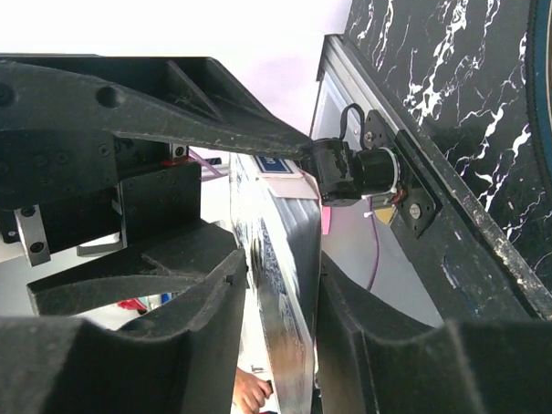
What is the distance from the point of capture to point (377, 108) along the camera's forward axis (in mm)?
534

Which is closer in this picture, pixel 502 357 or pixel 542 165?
pixel 502 357

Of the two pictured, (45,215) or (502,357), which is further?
(45,215)

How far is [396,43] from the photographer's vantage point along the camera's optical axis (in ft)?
1.516

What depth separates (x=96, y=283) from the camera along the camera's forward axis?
0.563ft

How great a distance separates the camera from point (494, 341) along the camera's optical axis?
3.2cm

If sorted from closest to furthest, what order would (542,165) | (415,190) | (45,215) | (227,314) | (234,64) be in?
1. (227,314)
2. (45,215)
3. (542,165)
4. (415,190)
5. (234,64)

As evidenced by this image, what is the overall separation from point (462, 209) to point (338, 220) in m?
0.353

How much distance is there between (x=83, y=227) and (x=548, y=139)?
1.100 ft

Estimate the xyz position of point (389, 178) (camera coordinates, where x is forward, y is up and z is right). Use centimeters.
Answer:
(47.7, 3.8, 15.2)

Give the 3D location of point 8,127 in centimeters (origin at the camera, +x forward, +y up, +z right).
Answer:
(12.5, 2.8, -9.4)

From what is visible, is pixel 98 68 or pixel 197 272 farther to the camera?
pixel 197 272

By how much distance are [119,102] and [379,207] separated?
47.1 cm

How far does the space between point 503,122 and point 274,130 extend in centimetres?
27.3

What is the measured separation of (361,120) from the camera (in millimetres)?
538

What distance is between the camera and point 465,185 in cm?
37.6

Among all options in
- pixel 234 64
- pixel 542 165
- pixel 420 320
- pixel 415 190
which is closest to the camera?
pixel 542 165

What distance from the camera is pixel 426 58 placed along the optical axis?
40.9cm

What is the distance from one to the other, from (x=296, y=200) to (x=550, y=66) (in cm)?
27.6

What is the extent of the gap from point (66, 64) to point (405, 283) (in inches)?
19.48

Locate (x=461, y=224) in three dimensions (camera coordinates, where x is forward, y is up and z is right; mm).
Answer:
(396, -20, 208)

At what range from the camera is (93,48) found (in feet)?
1.904

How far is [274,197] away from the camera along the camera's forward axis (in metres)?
0.113
